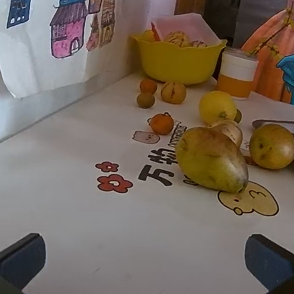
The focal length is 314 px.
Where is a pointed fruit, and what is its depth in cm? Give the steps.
Location: (212, 159)
Edges: (179, 139), (248, 179)
Size in the image = √((248 − 179)² + (179 − 139)²) = 80 px
Actual size ≈ 7.1 cm
Depth = focal length × actual size / size in the image = 314 × 7.1 / 80 = 27.9 cm
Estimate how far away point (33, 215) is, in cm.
21.0
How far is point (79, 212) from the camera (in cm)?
22.5
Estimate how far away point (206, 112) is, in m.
0.438
